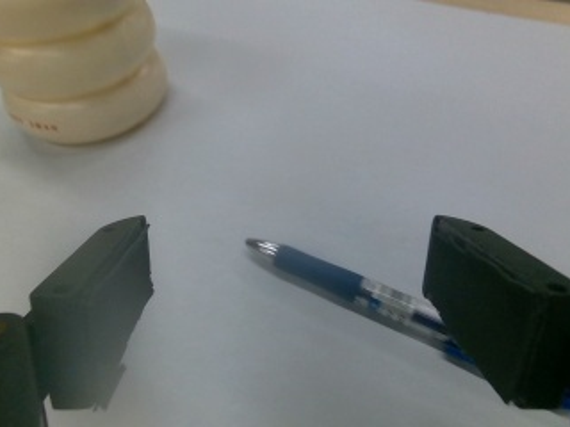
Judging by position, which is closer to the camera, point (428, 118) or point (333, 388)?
point (333, 388)

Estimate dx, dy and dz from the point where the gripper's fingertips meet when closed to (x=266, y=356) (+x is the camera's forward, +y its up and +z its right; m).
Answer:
(0.038, -0.050, -0.007)

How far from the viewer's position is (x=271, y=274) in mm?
175

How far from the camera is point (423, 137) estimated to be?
23.5 cm

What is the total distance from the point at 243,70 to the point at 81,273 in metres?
0.245

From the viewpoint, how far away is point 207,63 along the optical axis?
0.291 meters

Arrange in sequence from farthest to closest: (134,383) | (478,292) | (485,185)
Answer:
(485,185) > (134,383) > (478,292)

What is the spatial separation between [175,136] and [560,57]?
278 millimetres

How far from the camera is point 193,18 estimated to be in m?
0.341

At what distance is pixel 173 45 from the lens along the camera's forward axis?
0.310 meters

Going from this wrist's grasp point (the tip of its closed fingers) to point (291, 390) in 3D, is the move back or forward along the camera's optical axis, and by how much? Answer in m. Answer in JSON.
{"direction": "forward", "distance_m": 0.031}

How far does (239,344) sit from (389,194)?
10.8 centimetres

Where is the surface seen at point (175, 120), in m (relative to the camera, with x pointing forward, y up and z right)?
(0.246, 0.061, -0.071)

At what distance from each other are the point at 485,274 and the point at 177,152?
186mm

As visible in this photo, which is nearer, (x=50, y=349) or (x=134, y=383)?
(x=50, y=349)

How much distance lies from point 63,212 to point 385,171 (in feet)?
0.574

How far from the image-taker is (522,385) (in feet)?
0.239

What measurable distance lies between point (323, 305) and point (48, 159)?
7.20 inches

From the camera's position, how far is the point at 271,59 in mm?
294

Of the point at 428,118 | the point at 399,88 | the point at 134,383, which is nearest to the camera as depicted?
the point at 134,383

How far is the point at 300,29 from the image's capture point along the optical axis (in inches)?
12.79

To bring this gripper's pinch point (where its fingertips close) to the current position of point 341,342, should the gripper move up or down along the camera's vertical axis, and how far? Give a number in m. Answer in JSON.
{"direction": "down", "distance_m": 0.045}

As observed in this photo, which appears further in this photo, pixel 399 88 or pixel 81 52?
pixel 399 88

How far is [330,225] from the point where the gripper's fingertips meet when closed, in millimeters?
83

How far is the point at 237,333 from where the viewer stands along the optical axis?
157 mm

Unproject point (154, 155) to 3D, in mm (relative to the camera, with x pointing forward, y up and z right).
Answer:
(225, 34, -78)

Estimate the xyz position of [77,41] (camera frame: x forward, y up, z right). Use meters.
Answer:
(0.185, 0.086, -0.104)
